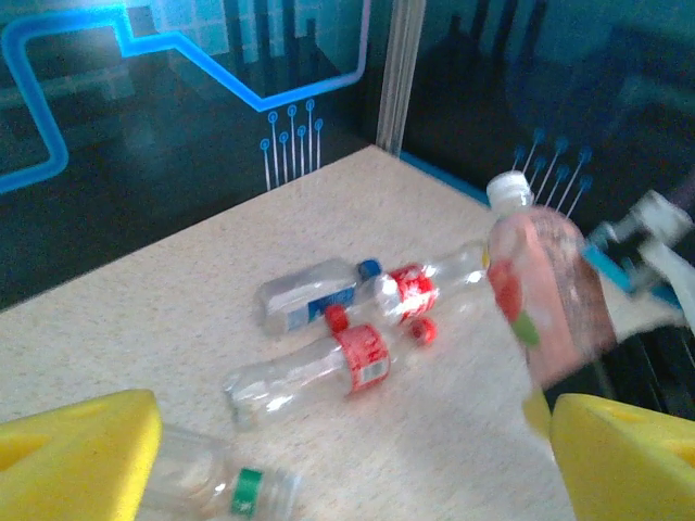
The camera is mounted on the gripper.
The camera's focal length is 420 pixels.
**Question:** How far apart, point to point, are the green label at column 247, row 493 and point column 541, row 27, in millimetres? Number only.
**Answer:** 652

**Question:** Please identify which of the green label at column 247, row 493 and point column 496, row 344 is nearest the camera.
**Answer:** green label at column 247, row 493

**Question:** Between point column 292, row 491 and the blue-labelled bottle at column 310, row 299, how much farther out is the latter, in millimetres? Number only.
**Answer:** 137

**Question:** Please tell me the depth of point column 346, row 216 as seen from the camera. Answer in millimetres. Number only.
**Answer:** 671

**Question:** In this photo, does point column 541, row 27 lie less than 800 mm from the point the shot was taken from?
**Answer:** Yes

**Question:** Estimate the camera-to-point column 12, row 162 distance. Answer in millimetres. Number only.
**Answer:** 430

